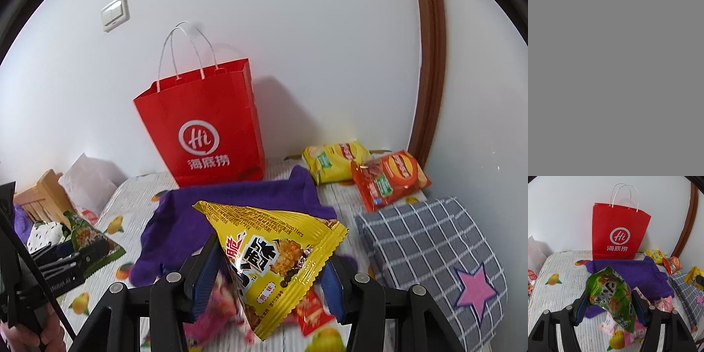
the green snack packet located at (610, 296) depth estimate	3.1 inches
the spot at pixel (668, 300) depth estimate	9.1 inches
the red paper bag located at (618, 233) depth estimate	12.5 inches
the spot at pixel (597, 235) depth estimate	12.3 inches
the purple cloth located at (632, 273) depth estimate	15.2 inches
